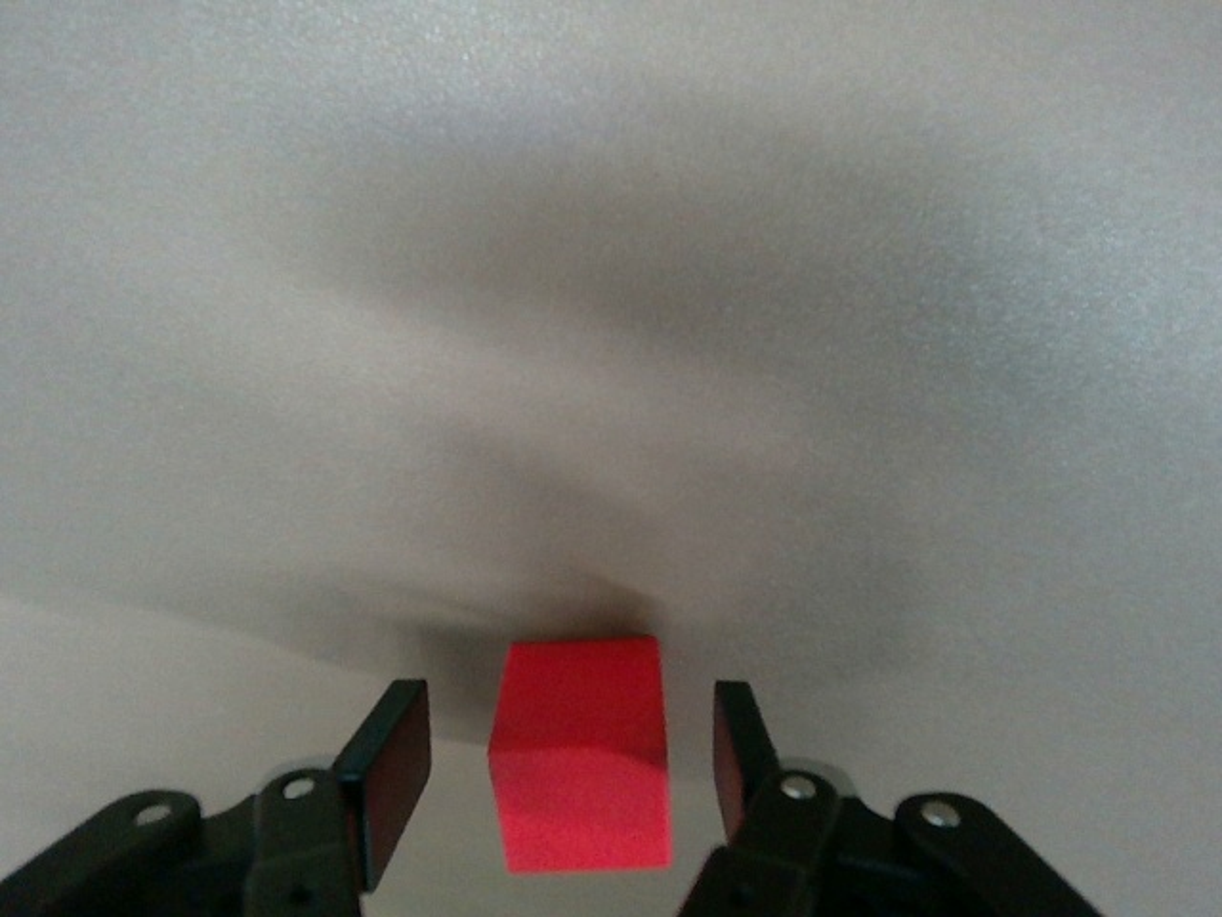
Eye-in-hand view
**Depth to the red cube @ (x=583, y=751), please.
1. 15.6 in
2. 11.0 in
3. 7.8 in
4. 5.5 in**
4

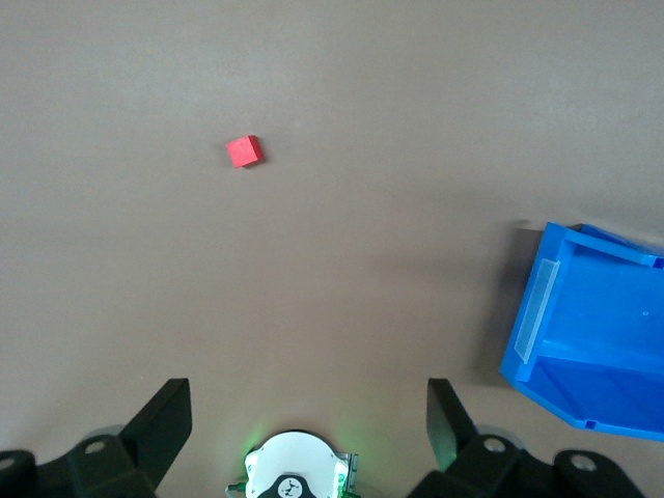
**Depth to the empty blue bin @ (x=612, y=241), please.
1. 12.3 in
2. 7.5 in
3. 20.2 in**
3

